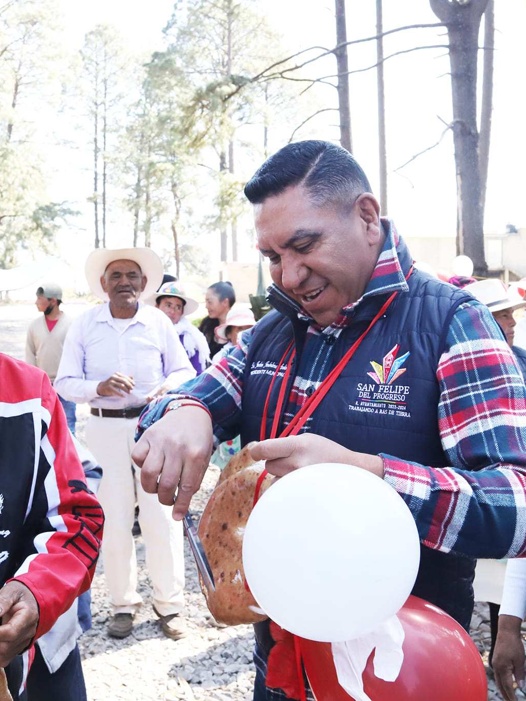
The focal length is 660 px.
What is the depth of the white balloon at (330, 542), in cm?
112.1
